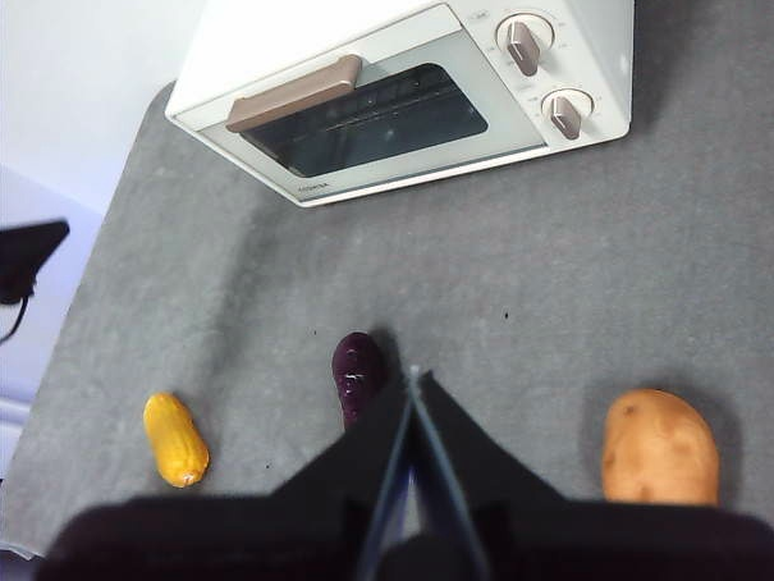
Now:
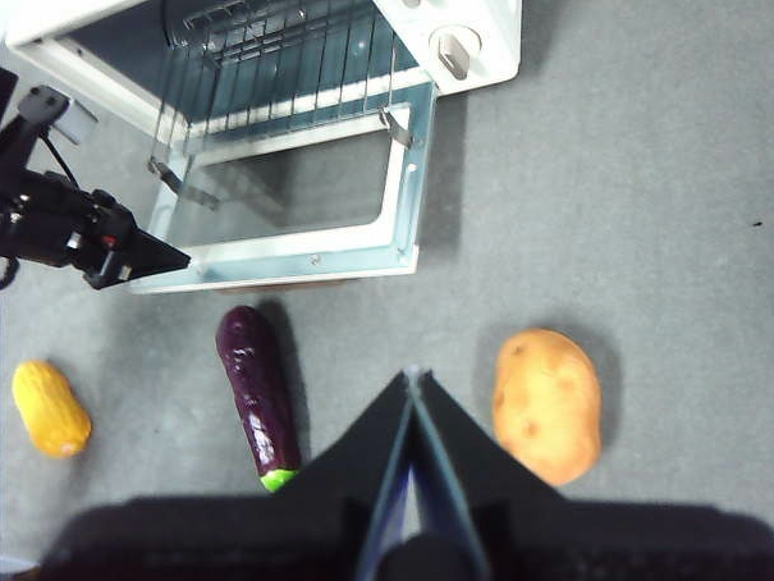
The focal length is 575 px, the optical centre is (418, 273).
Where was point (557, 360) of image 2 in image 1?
[671, 422]
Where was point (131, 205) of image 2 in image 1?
[254, 253]
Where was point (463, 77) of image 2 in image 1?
[574, 137]
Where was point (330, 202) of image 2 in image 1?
[437, 255]
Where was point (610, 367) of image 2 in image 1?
[729, 434]
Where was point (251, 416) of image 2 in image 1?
hidden
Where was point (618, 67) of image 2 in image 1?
[733, 125]
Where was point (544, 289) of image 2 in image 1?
[655, 348]
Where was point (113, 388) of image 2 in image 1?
[230, 422]
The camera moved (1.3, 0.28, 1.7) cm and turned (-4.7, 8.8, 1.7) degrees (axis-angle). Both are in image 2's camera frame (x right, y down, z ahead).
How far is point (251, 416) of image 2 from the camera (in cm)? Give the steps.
Match in image 1: hidden, so can't triangulate
Depth: about 44.9 cm
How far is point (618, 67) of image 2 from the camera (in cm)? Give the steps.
Match in image 1: (733, 125)
Lens distortion: small
With the camera's turn undone = (733, 125) rotated by (4.7, -8.8, -1.7) degrees = (627, 78)
Disparity in y = 78 - 67 = 11 px
Pixels from centre = 78 - 273 = -195 px
Depth = (focal length * move down - pixels from centre * move ahead) / disparity = (575 * 0.28 - (-195) * 1.7) / 11 = (161 - (-331.5)) / 11 = 492.5 / 11 = 44.8 cm
